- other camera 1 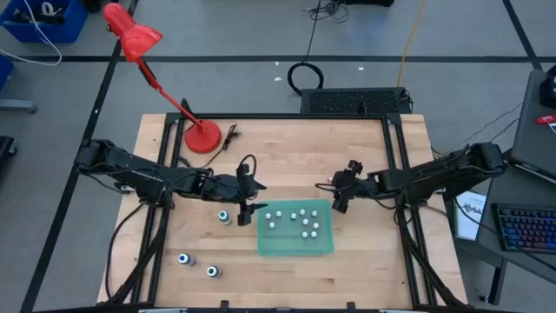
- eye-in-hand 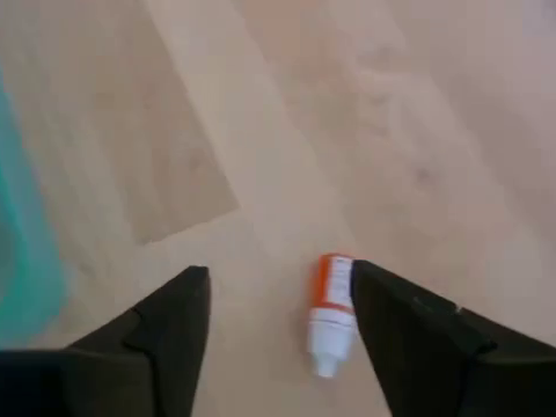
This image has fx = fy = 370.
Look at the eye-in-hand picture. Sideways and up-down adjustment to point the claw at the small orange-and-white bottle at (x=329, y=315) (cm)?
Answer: The alignment correction needed for the small orange-and-white bottle at (x=329, y=315) in the tool frame is 2.4 centimeters right and 4.0 centimeters down.
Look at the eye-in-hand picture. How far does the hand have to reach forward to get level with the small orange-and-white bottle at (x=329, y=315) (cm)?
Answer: The axial distance from the jaws to the small orange-and-white bottle at (x=329, y=315) is 3.4 centimeters.
